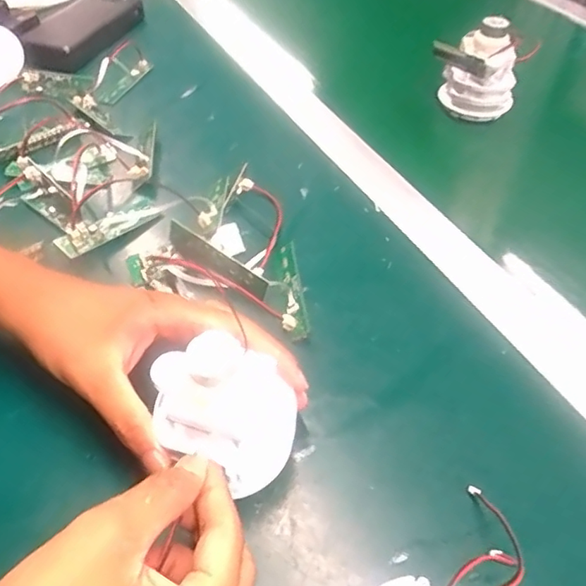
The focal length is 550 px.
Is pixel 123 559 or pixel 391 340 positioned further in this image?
pixel 391 340

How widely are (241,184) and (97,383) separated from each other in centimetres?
22.1

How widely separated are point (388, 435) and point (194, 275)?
0.164 meters

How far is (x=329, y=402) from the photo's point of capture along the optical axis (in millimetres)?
324

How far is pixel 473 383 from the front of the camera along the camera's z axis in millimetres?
323

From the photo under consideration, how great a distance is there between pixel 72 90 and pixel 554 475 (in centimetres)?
51.1

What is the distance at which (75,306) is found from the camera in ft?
0.956

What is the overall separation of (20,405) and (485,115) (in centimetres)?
43.1

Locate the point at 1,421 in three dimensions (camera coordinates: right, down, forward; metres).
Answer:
(-0.167, 0.073, 0.315)

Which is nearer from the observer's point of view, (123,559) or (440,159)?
(123,559)

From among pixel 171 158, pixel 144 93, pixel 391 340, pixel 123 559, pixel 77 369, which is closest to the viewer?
pixel 123 559

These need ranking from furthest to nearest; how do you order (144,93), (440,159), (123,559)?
(440,159)
(144,93)
(123,559)

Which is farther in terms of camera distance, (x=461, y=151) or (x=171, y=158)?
(x=461, y=151)

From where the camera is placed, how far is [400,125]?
67.0 cm

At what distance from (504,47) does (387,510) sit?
1.202ft

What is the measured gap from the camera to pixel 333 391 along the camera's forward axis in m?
0.328

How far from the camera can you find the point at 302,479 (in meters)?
0.294

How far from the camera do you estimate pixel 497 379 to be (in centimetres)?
32.5

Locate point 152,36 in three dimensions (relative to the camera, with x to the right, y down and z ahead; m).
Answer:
(-0.159, -0.291, 0.624)

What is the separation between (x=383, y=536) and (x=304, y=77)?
84.8 cm

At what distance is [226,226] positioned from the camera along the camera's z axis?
1.310 feet

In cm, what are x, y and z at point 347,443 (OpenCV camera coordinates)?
(3.0, 8.3, 30.6)

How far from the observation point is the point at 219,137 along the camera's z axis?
0.508 meters
